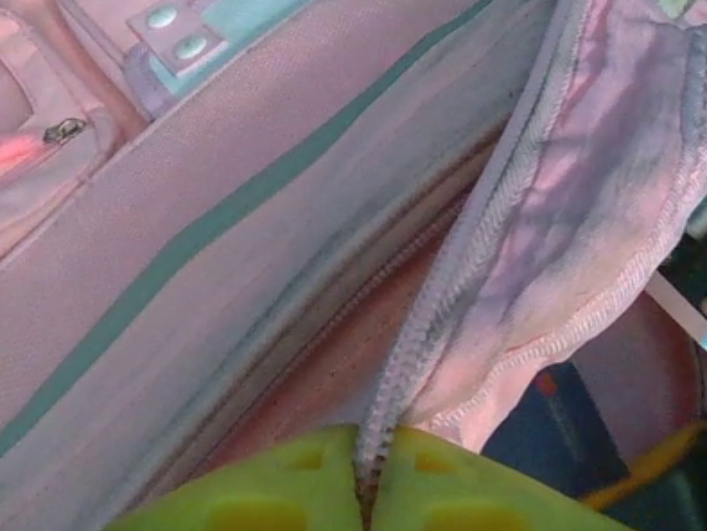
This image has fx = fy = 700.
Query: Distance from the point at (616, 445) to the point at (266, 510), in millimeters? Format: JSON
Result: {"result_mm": 197}
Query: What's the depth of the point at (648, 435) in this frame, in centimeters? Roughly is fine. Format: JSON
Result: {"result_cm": 26}
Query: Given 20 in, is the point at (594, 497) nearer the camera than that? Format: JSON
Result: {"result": true}
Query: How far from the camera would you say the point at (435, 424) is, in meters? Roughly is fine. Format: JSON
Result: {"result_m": 0.10}
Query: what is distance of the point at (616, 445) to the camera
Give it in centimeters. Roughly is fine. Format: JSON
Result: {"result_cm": 24}
